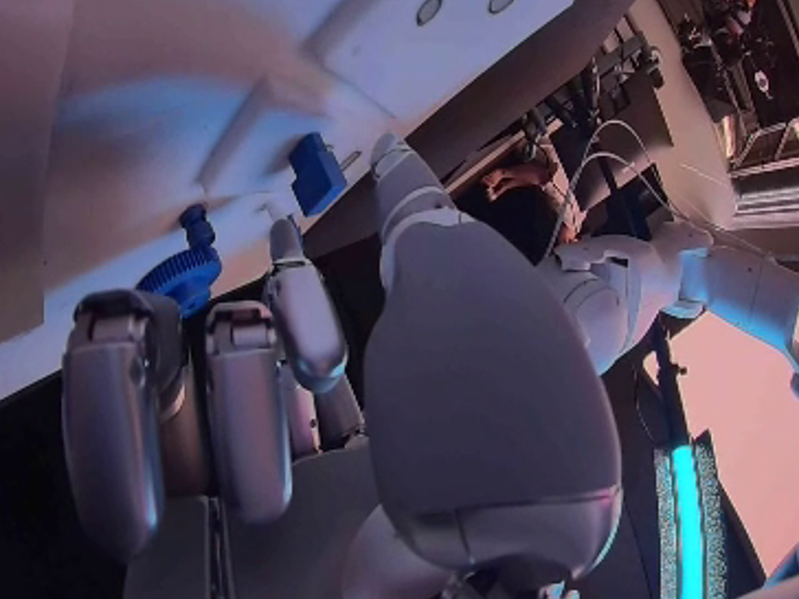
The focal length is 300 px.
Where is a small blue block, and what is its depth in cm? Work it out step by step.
Location: (317, 167)
Endpoints: (293, 183), (337, 162)
Size in the image = √((337 − 293)² + (183 − 162)²) = 49 px
True size ≈ 2.2 cm
Depth = focal length × true size ÷ size in the image = 300 × 2.2 ÷ 49 = 13.5 cm
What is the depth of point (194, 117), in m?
0.08
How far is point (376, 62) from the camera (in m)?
0.11
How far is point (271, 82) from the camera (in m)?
0.09
